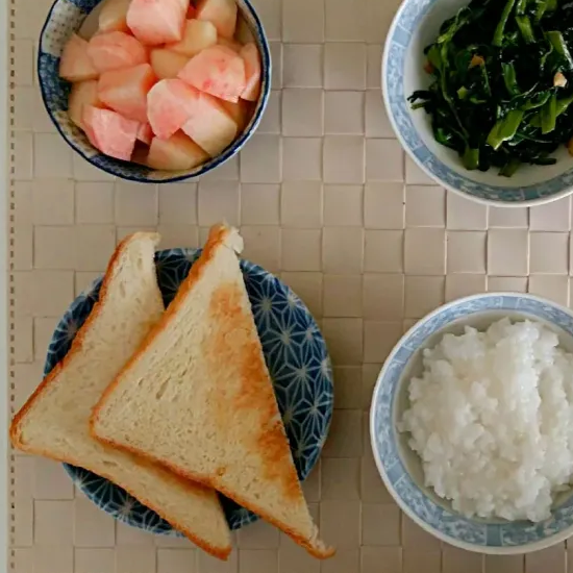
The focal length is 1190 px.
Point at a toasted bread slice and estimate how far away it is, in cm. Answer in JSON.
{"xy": [209, 397], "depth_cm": 55.0}
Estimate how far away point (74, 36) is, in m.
0.560
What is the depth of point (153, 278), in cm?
55.9
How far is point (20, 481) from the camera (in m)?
0.587
